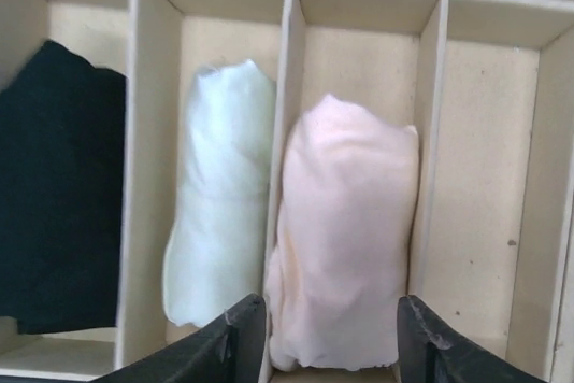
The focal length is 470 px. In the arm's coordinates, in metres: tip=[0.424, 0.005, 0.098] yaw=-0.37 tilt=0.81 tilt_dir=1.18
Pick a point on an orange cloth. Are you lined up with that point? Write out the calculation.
Orange cloth: at (334, 284)
Going straight down, the gripper lands at: (330, 291)
Error right in the image ~ 0.002 m
Error up in the image ~ 0.003 m
Image right, in the arm's axes = (cos(yaw), sin(yaw)) = (cos(-0.37), sin(-0.37)) = (0.932, -0.362)
Image up, in the arm's axes = (-sin(yaw), cos(yaw)) = (0.362, 0.932)
Move = error right * image right + error up * image up = 0.002 * (0.932, -0.362) + 0.003 * (0.362, 0.932) = (0.003, 0.002) m
Goal = tip + move = (0.424, 0.005) + (0.003, 0.002) = (0.427, 0.007) m
Length of the move = sqrt(0.003**2 + 0.002**2) = 0.004 m
Lined up (within 0.02 m)? 0.004 < 0.02, so yes
